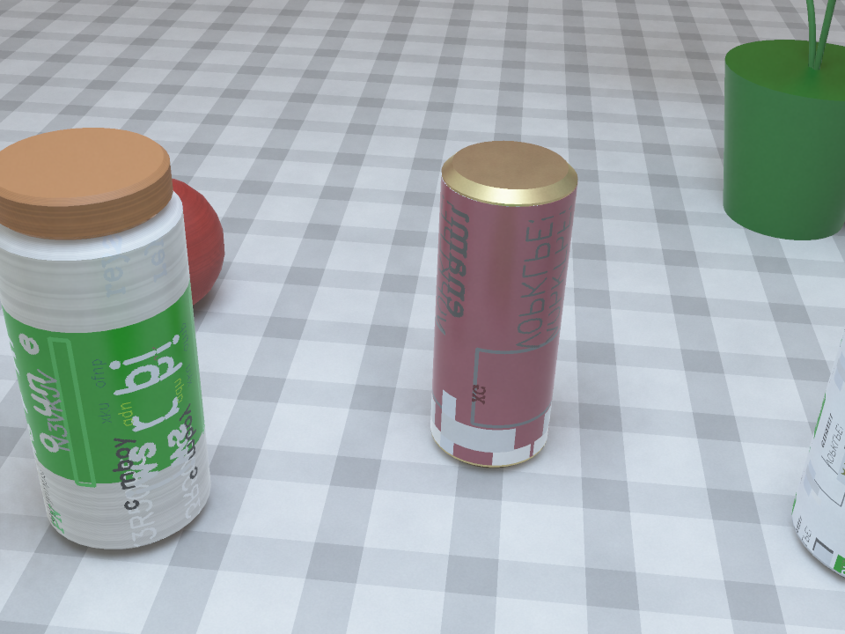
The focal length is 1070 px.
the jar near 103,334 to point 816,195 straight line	44 cm
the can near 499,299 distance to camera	41 cm
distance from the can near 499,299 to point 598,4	73 cm
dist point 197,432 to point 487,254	13 cm
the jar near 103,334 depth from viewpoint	36 cm
